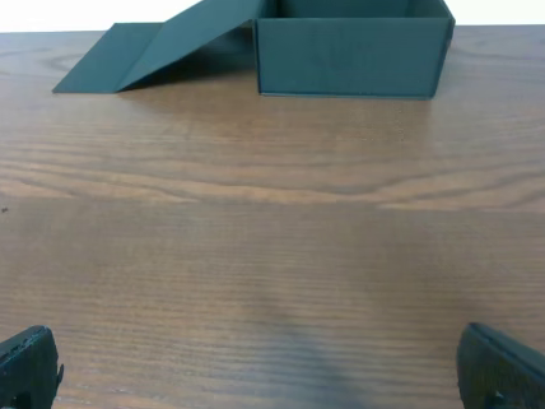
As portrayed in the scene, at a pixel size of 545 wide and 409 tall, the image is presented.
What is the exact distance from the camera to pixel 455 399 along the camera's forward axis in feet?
0.724

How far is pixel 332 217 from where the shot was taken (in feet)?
1.033

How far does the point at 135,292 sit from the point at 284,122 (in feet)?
0.720

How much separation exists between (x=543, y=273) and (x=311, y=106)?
0.249m

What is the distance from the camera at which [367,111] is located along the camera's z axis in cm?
41.7

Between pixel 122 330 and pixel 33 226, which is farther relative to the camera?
pixel 33 226

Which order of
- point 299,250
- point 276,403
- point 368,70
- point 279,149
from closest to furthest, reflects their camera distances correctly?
point 276,403 < point 299,250 < point 279,149 < point 368,70

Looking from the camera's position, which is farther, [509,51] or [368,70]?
[509,51]

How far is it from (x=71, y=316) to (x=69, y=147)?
192 millimetres

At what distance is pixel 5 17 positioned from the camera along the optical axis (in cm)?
61.4

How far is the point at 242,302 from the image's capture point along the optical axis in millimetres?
264

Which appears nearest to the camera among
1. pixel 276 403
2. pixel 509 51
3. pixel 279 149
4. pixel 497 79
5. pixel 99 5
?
pixel 276 403

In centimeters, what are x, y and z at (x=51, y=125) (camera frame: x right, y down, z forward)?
(-22.8, -8.1, 41.3)

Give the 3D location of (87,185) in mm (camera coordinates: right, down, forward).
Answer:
(-159, -16, 346)

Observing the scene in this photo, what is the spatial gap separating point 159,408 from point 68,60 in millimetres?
470

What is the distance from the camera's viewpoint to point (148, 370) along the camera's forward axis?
233mm

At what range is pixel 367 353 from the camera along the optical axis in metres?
0.239

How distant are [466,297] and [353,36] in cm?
25.4

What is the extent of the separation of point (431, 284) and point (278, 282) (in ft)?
0.323

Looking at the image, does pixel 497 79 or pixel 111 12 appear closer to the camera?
pixel 497 79

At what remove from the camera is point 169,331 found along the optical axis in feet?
0.818

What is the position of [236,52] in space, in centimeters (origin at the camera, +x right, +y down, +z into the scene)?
(-4.6, -19.1, 52.0)

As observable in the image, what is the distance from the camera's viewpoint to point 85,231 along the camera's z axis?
0.309 meters
